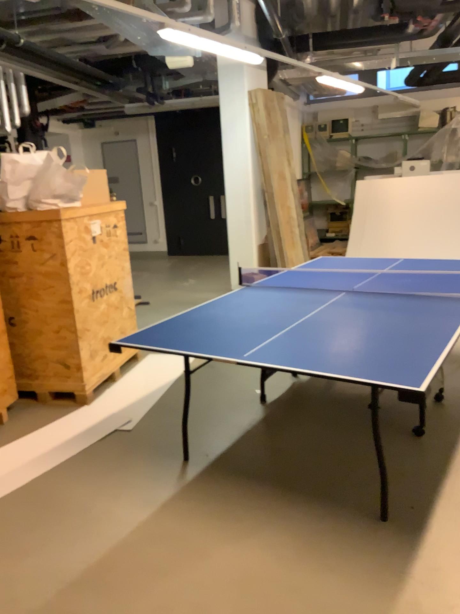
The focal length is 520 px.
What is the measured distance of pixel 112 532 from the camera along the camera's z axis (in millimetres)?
2299

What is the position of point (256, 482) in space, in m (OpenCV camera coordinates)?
(0.13, 0.88, 2.61)

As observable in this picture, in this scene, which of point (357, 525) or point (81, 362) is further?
point (81, 362)

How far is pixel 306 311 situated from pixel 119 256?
6.37 feet

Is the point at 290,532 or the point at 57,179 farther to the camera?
the point at 57,179

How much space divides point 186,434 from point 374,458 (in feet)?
3.62

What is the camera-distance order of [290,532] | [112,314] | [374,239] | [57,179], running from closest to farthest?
[290,532]
[57,179]
[112,314]
[374,239]

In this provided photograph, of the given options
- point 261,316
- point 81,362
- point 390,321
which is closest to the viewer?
point 390,321

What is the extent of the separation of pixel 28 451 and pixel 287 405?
1640 mm

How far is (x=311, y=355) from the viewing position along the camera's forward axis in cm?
219

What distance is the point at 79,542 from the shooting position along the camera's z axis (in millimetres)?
2250

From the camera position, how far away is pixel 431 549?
6.84 feet

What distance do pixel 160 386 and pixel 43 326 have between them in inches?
37.5

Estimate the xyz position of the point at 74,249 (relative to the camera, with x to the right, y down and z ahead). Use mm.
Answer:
(-1072, -395, 3538)

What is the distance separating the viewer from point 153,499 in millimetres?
2524

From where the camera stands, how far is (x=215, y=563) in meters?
2.08

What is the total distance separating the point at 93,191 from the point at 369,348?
2592mm

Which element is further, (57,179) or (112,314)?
(112,314)

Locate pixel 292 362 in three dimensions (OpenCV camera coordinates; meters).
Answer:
(0.26, 0.23, 2.11)

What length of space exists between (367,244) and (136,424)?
114 inches

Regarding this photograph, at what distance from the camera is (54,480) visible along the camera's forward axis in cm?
275

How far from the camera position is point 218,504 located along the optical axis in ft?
8.05

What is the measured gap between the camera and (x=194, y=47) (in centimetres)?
440
